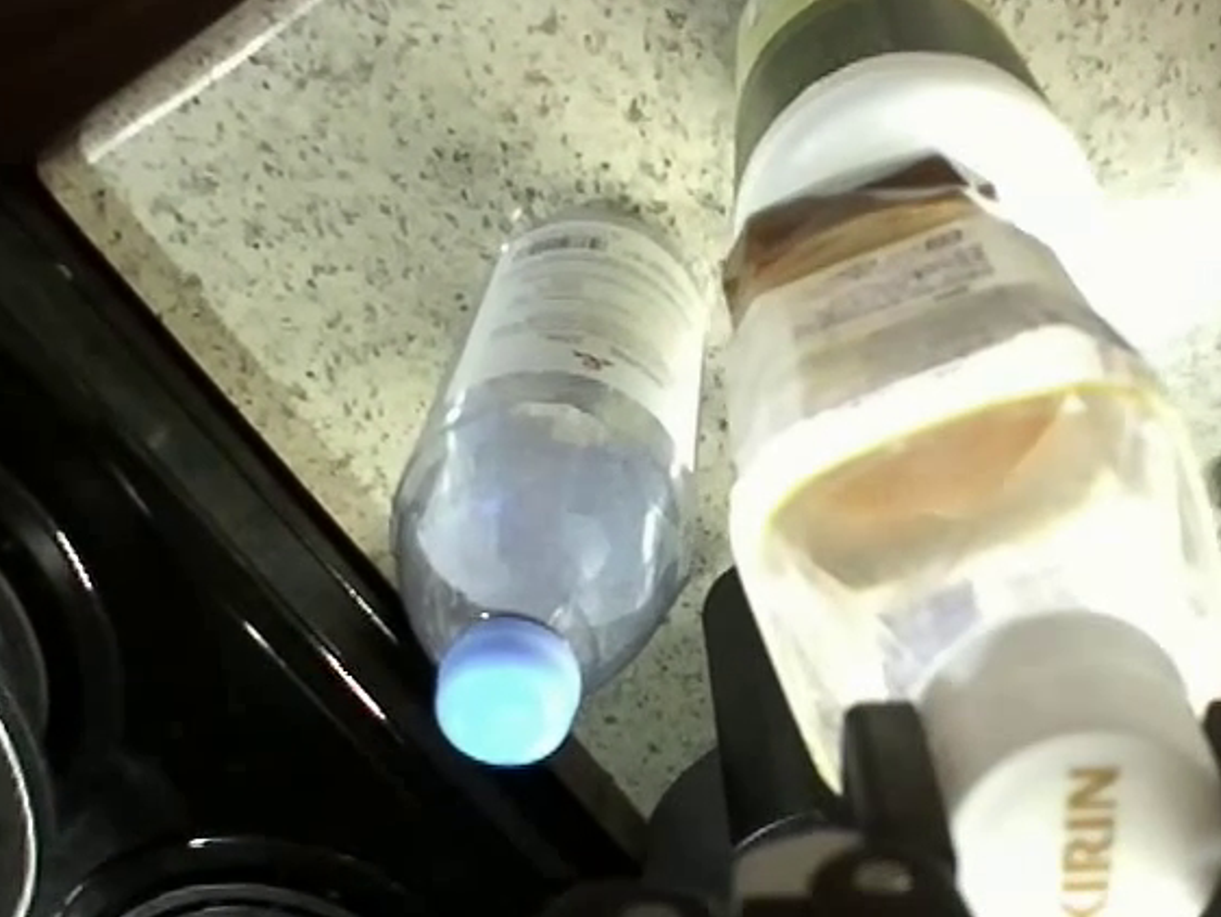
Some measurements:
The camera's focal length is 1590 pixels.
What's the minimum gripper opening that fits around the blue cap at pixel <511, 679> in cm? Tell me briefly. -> Probably around 3.2 cm.
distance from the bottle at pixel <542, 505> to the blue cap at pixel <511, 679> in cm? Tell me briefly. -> About 5.3 cm.
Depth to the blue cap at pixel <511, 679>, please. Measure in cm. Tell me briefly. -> It's about 35.5 cm away.
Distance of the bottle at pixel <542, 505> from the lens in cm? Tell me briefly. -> It's roughly 38.8 cm from the lens.
